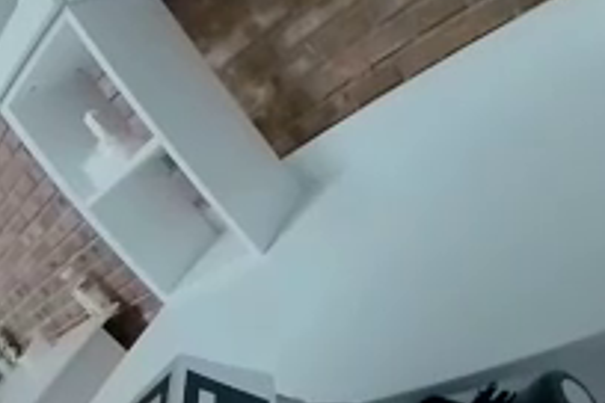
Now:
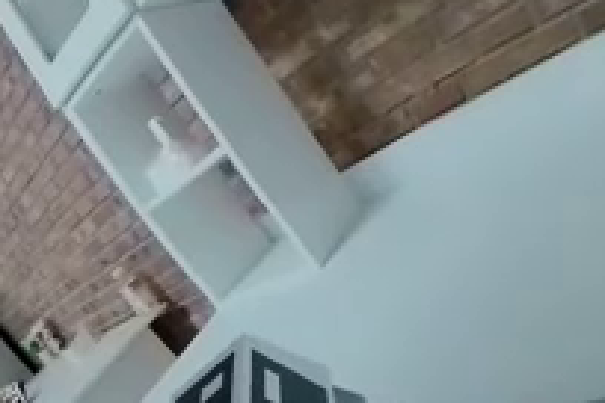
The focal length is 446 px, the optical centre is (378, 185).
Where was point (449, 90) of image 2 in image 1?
[386, 72]
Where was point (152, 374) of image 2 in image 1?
[102, 377]
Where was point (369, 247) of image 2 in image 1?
[310, 231]
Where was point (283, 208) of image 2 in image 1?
[223, 200]
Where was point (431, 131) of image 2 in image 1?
[369, 113]
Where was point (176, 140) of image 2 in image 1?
[112, 134]
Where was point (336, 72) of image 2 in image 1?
[273, 59]
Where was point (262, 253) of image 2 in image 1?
[207, 245]
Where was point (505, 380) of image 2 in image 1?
[433, 350]
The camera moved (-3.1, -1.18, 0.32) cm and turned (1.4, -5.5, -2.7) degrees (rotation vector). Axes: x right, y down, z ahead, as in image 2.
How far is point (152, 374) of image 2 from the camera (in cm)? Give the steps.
Same point in image 1: (102, 377)
Lens distortion: too large to triangulate
Depth by eye ≈ 125.7 cm
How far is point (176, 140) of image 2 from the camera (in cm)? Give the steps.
Same point in image 1: (112, 134)
Lens distortion: too large to triangulate
Depth by eye ≈ 78.3 cm
